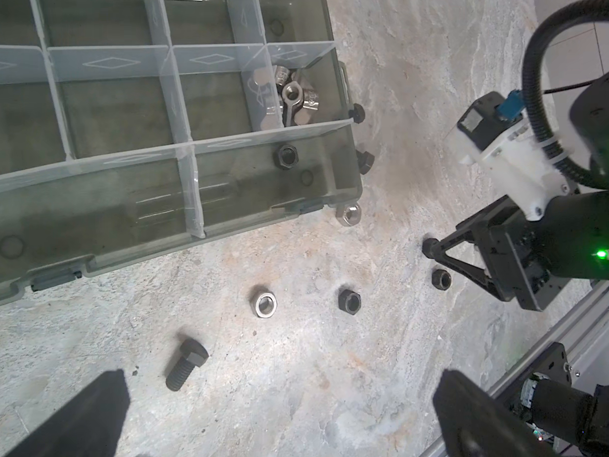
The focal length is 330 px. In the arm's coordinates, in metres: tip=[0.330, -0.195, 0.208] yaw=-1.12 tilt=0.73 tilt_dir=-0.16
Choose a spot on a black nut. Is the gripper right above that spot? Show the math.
Black nut: pixel (349, 298)
Going straight down, the gripper lands at: (167, 290)
Error right in the image ≈ 0.177 m
Error up in the image ≈ -0.019 m
Image right, in the arm's axes = (cos(yaw), sin(yaw)) = (cos(-1.12), sin(-1.12)) = (0.436, -0.900)
Image up, in the arm's axes = (-sin(yaw), cos(yaw)) = (0.900, 0.436)
Move = error right * image right + error up * image up = 0.177 * (0.436, -0.900) + (-0.019) * (0.900, 0.436) = (0.060, -0.168) m
Target = tip + move = (0.330, -0.195) + (0.060, -0.168) = (0.390, -0.363) m
Length of the move = sqrt(0.060^2 + (-0.168)^2) = 0.178 m
Lined up (within 0.02 m)? 0.178 >= 0.02, so no
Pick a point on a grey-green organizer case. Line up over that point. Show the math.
Grey-green organizer case: pixel (72, 59)
Going straight down, the gripper lands at: (167, 290)
Error right in the image ≈ -0.070 m
Error up in the image ≈ 0.146 m
Image right, in the arm's axes = (cos(yaw), sin(yaw)) = (cos(-1.12), sin(-1.12)) = (0.436, -0.900)
Image up, in the arm's axes = (-sin(yaw), cos(yaw)) = (0.900, 0.436)
Move = error right * image right + error up * image up = -0.070 * (0.436, -0.900) + 0.146 * (0.900, 0.436) = (0.101, 0.127) m
Target = tip + move = (0.330, -0.195) + (0.101, 0.127) = (0.431, -0.068) m
Length of the move = sqrt(0.101^2 + 0.127^2) = 0.162 m
Lined up before the move (within 0.02 m)? 0.162 >= 0.02, so no
